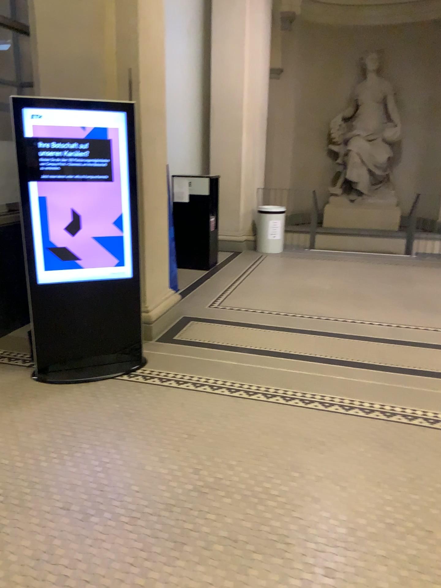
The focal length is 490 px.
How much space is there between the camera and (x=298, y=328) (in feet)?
14.3

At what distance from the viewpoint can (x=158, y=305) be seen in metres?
4.33

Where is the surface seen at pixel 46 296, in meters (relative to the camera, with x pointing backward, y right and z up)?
(-3.25, -1.16, -0.06)

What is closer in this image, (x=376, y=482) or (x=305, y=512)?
(x=305, y=512)

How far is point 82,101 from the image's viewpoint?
10.5ft

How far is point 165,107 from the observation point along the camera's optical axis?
4.74m

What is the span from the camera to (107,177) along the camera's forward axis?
3227mm

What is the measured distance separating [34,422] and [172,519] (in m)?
1.15

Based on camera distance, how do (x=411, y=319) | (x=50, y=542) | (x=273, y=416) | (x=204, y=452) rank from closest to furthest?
(x=50, y=542) < (x=204, y=452) < (x=273, y=416) < (x=411, y=319)

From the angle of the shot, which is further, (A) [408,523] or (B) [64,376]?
(B) [64,376]

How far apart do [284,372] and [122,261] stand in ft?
4.61

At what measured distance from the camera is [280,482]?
7.65 feet

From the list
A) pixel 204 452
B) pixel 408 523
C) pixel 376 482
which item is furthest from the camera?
pixel 204 452

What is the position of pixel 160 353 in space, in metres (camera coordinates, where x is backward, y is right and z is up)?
(-3.79, -0.46, -0.51)

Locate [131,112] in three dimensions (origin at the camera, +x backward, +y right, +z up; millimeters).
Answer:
(-3293, -599, 1182)

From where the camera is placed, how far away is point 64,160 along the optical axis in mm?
3104

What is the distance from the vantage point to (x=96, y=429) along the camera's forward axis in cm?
275

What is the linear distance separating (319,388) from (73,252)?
1896 mm

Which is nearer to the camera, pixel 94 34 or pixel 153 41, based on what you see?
pixel 94 34

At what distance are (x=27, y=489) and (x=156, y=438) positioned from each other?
69 cm

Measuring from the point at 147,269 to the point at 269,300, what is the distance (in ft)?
4.67

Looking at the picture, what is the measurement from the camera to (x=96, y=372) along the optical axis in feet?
11.1

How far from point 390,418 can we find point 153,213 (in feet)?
7.93
